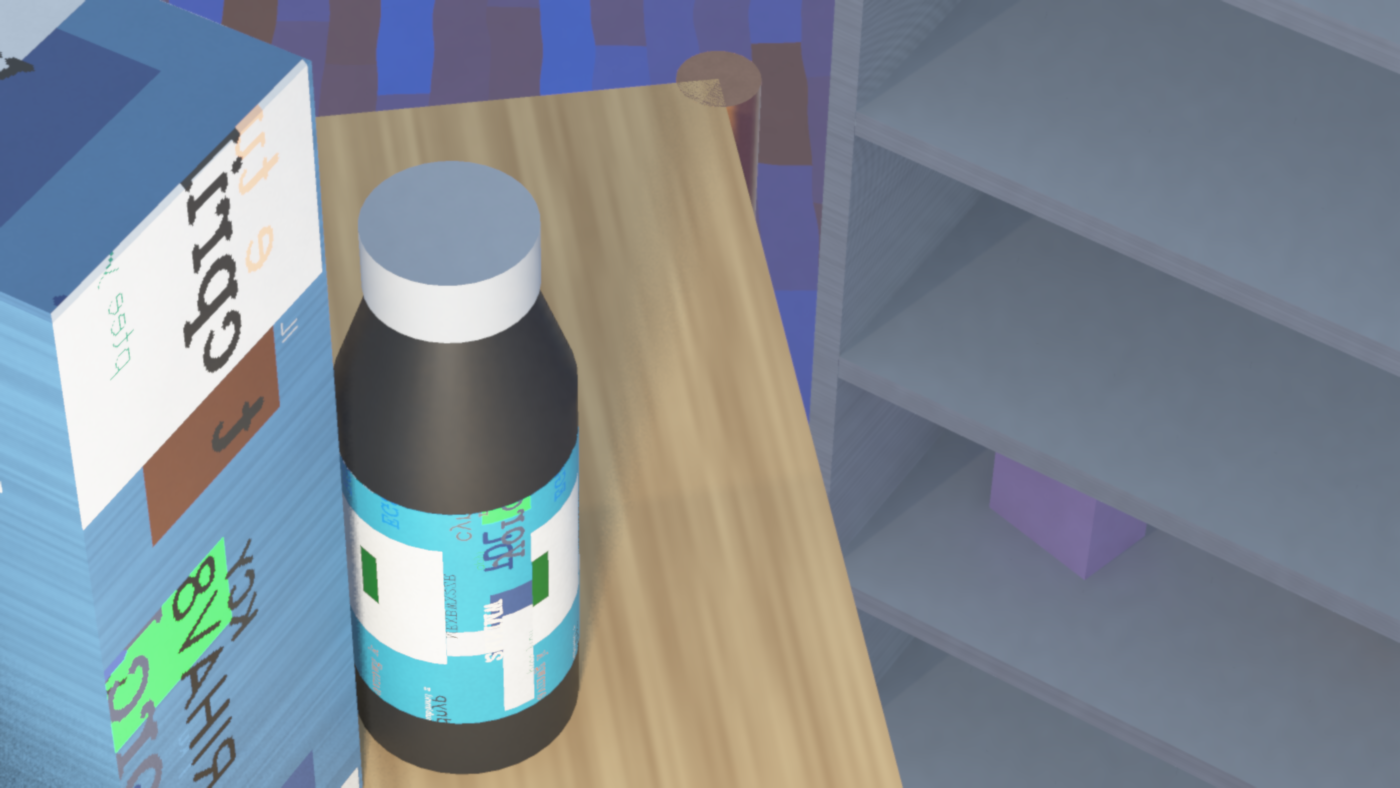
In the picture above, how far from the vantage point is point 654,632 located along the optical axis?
709mm

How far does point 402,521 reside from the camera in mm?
637

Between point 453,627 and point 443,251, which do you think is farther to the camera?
point 453,627

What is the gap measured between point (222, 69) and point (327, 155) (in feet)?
0.819

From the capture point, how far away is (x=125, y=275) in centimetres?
52.8

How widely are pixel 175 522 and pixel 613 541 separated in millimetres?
167

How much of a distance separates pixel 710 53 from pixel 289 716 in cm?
24.1

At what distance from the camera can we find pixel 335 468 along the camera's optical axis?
616 mm

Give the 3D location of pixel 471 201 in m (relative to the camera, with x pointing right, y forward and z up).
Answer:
(-0.038, 0.617, 0.032)

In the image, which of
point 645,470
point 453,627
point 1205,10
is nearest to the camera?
point 453,627

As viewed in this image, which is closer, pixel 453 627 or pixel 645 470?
pixel 453 627

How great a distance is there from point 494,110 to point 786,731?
0.182m

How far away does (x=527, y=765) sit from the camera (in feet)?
2.251

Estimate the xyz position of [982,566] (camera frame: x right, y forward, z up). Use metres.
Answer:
(0.158, 2.085, -0.096)

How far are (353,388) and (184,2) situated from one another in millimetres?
2111

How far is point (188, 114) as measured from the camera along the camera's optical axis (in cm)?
54.4

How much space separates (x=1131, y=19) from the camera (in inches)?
74.23

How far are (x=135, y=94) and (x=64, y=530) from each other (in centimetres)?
6.5

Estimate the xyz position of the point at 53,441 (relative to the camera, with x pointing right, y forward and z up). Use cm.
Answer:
(-9.3, 53.4, -0.7)

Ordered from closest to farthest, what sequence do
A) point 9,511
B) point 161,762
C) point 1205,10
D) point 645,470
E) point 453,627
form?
point 9,511, point 161,762, point 453,627, point 645,470, point 1205,10

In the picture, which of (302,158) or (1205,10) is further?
(1205,10)

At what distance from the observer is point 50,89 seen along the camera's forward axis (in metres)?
0.547

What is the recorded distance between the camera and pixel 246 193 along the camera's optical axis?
55.1cm
